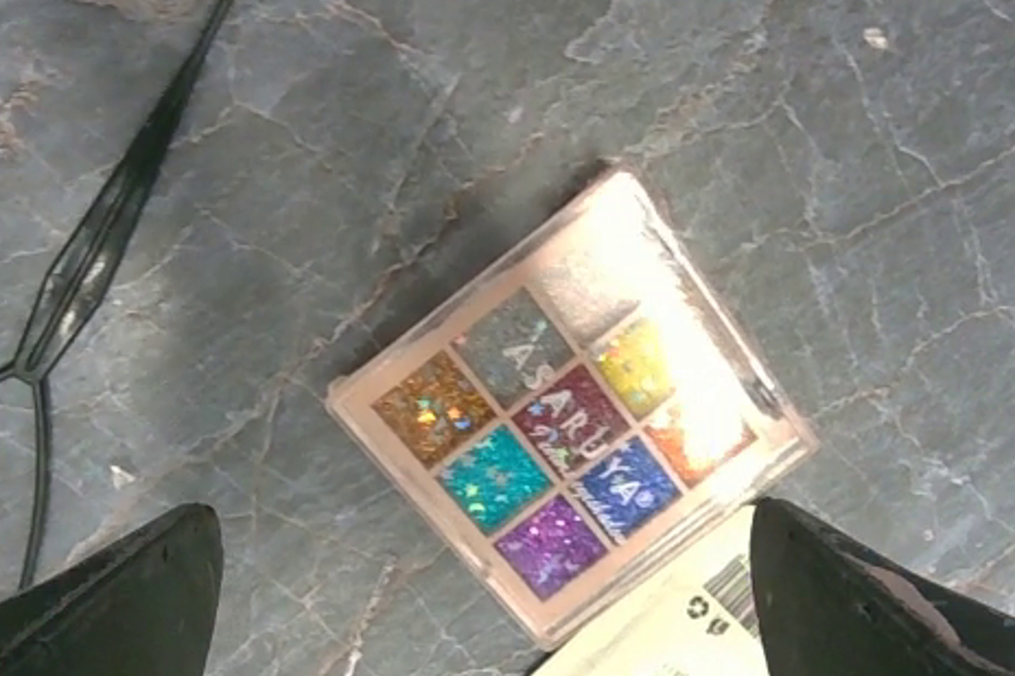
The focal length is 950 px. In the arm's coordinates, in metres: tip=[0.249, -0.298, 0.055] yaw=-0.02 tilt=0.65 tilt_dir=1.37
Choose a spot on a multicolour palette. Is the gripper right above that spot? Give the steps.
Multicolour palette: pixel (572, 414)
Going straight down, the gripper lands at: (457, 454)
Error right in the picture ≈ 0.023 m
Error up in the picture ≈ 0.006 m
Picture right, in the arm's axes = (cos(yaw), sin(yaw)) = (cos(-0.02), sin(-0.02)) = (1.000, -0.020)
Picture up, in the arm's axes = (-sin(yaw), cos(yaw)) = (0.020, 1.000)
Move = error right × picture right + error up × picture up = 0.023 × (1.000, -0.020) + 0.006 × (0.020, 1.000) = (0.023, 0.006) m
Goal = tip + move = (0.249, -0.298) + (0.023, 0.006) = (0.272, -0.292) m
Length of the move = √(0.023² + 0.006²) = 0.024 m
Lined up (within 0.02 m)? 0.024 ≥ 0.02, so no
